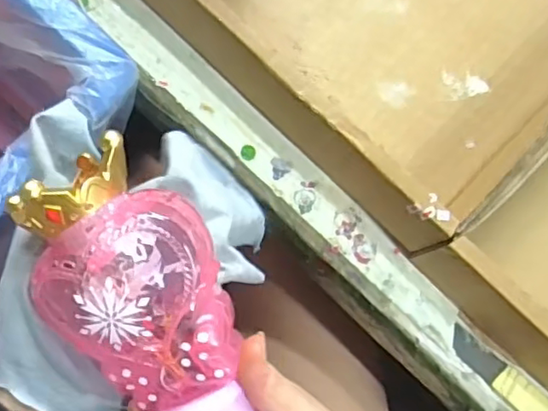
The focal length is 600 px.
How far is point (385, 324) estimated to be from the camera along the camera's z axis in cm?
42.2

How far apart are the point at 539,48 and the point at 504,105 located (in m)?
0.051

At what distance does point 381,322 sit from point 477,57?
0.197 m

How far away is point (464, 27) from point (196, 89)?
19.3cm

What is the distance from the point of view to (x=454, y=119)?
45.1cm

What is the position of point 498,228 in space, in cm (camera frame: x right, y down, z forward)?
(14.0, 1.8, 42.9)

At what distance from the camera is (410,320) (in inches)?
16.47

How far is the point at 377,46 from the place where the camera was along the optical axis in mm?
453

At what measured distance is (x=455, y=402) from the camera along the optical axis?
428 mm

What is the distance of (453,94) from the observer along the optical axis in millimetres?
455

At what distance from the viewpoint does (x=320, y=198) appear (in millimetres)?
424

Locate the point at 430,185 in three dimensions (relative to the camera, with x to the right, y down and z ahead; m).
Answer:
(0.100, -0.011, 0.433)

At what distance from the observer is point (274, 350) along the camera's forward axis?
1.742 ft

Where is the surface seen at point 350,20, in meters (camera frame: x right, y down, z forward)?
(0.048, -0.126, 0.451)

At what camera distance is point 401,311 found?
0.419 meters
